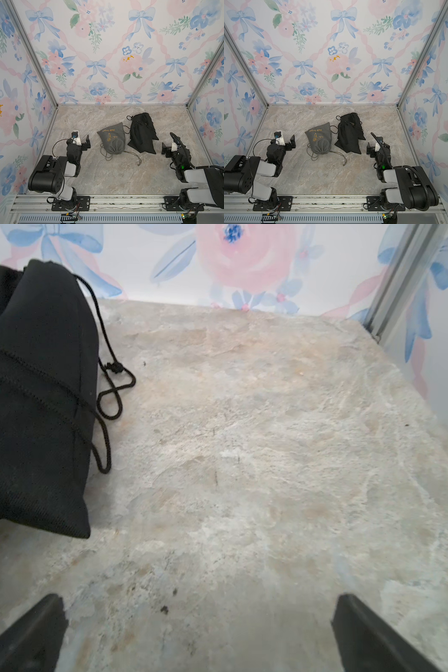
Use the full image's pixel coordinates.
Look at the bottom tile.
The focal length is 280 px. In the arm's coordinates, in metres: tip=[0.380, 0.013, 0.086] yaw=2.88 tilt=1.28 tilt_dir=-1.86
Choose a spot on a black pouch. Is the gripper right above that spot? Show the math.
Black pouch: pixel (12, 391)
Going straight down, the gripper lands at: (192, 667)
Error right in the picture ≈ -0.110 m
Error up in the picture ≈ 0.103 m
Picture right, in the arm's axes = (cos(yaw), sin(yaw)) = (cos(2.88), sin(2.88)) = (-0.966, 0.259)
Picture up, in the arm's axes = (-sin(yaw), cos(yaw)) = (-0.259, -0.966)
Move = error right * picture right + error up * picture up = -0.110 * (-0.966, 0.259) + 0.103 * (-0.259, -0.966) = (0.080, -0.128) m
New position = tip + move = (0.380, 0.013) + (0.080, -0.128) = (0.460, -0.115) m
Length of the move = sqrt(0.080^2 + (-0.128)^2) = 0.151 m
Lined up (within 0.02 m)? 0.151 >= 0.02, so no
